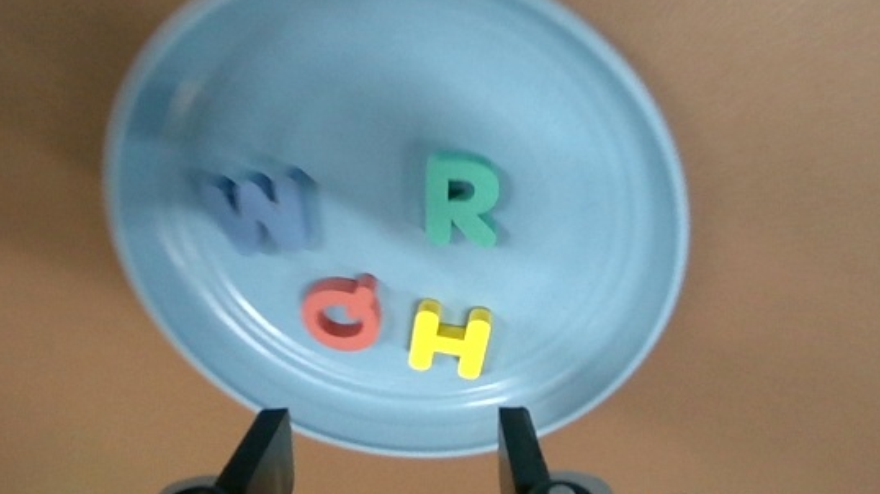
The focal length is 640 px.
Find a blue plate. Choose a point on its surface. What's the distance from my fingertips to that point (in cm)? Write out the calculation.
Where the fingertips would meet: pixel (394, 434), depth ≈ 16.4 cm
Blue plate: pixel (342, 62), depth ≈ 20.9 cm
Ahead = object depth - fingertip depth = 20.9 - 16.4 = 4.5 cm
Right of the fingertips ≈ -2.0 cm
Down from the fingertips ≈ -10.6 cm
Straight-line distance = √(ahead² + right² + down²) = √(4.5² + (-2.0)² + (-10.6)²) = 11.7 cm
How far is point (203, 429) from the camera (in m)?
0.307
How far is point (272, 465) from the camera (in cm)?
13.8
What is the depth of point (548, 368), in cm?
24.8
